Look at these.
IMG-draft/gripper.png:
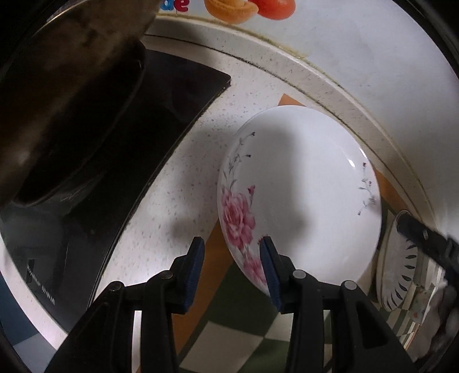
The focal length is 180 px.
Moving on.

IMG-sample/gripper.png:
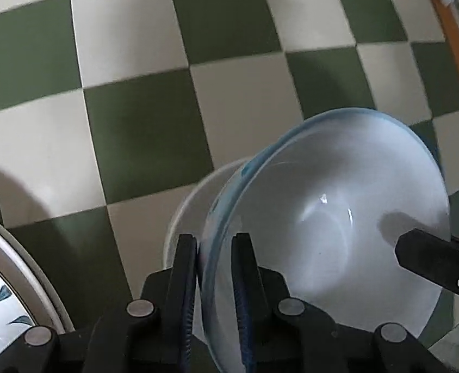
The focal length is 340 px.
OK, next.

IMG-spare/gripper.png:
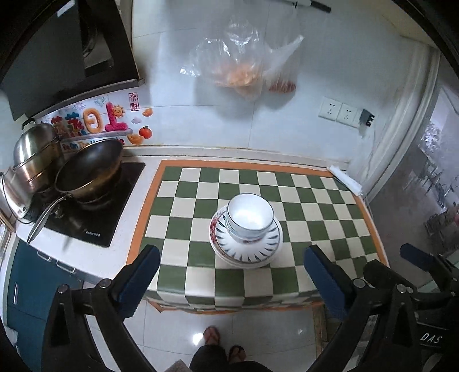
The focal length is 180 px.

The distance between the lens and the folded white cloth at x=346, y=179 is seventy-one centimetres.
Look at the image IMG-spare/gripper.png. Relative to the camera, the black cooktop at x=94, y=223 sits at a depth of forty-eight centimetres.
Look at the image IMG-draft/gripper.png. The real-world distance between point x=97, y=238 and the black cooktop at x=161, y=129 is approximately fifteen centimetres.
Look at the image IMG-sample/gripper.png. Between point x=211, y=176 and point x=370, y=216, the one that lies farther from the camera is point x=211, y=176.
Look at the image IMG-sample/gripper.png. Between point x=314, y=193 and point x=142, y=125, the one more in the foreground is point x=314, y=193.
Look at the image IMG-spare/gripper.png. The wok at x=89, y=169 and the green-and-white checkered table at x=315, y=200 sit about ninety-four centimetres from each other.
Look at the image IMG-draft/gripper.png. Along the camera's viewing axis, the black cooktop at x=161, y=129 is twenty centimetres out.
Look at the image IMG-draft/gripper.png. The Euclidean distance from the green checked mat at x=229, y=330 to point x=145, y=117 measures twenty-nine centimetres.
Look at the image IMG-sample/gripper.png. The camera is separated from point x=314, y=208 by seventeen centimetres.
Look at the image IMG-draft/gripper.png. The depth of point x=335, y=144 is twenty-three centimetres.
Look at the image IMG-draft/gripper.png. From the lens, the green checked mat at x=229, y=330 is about seventeen centimetres away.
